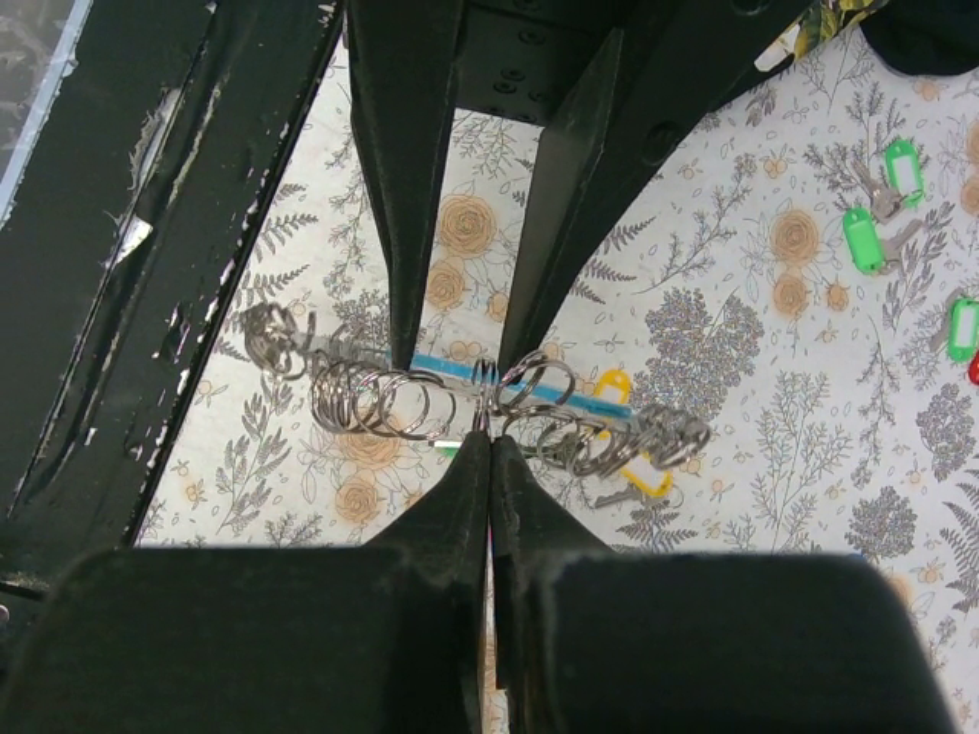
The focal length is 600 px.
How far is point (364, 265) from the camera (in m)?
0.373
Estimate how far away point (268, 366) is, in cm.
36.4
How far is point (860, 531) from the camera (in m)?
0.450
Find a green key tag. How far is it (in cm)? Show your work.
Location: (906, 179)
Edges: (897, 141), (911, 207)
Span in pixels = √((911 − 897)² + (207 − 141)²) = 67 px
Real span ≈ 4.9 cm
Depth = focal length × real span ÷ span in pixels = 600 × 4.9 ÷ 67 = 43.9 cm
